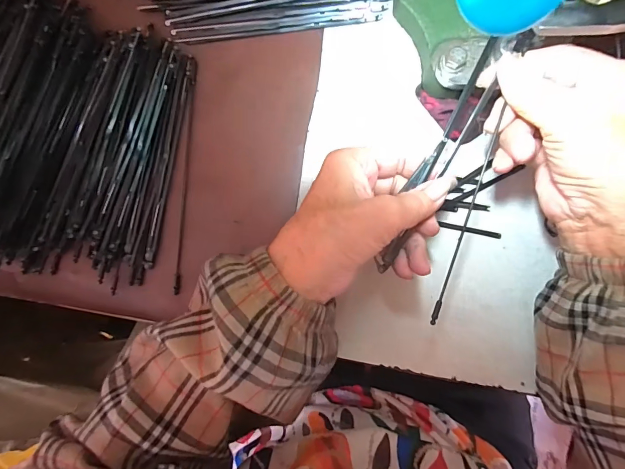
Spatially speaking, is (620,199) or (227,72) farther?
(227,72)

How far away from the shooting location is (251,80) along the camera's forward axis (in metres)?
0.316

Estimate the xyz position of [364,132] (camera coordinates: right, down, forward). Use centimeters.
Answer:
(4.3, -8.6, 30.7)

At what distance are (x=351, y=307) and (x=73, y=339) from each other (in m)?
0.662

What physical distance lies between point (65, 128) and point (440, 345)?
35.5 centimetres

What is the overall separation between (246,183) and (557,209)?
0.224m

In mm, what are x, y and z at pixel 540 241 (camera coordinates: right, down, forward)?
(175, 5, 283)

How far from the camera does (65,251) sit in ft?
0.992

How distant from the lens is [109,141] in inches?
12.09

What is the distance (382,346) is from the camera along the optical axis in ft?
0.933

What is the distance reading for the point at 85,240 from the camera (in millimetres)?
295

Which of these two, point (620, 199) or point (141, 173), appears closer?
point (620, 199)

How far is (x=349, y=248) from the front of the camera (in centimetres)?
19.9

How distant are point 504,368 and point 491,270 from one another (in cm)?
7.3

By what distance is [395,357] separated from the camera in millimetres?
283

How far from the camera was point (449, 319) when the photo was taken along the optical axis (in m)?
0.284

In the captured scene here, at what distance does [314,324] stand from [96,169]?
0.767ft

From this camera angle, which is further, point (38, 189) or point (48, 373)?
point (48, 373)

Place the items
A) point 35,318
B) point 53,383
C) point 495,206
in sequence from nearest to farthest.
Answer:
point 495,206 < point 53,383 < point 35,318

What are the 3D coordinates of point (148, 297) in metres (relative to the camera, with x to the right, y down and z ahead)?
(-0.137, 0.053, 0.297)

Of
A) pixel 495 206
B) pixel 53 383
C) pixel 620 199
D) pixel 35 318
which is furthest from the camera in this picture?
pixel 35 318

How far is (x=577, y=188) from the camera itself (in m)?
0.205

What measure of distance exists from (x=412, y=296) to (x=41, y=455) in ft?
0.878
